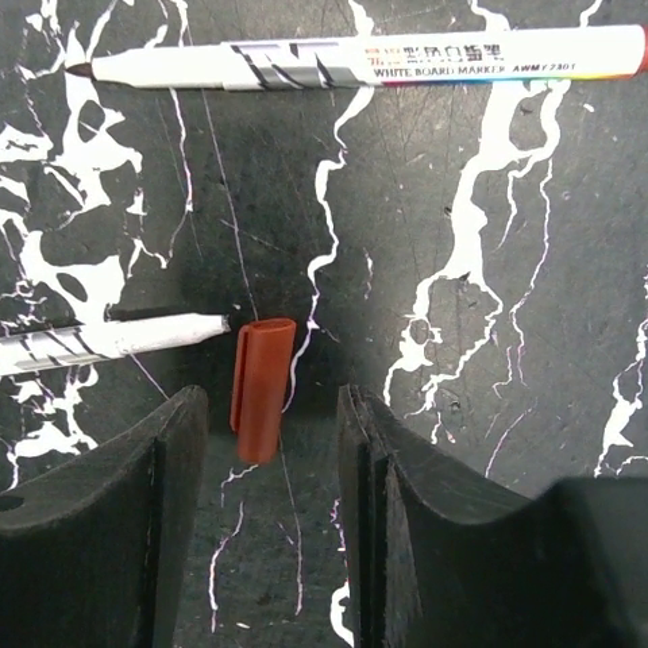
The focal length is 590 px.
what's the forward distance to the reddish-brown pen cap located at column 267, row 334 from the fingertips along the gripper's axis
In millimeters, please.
15 millimeters
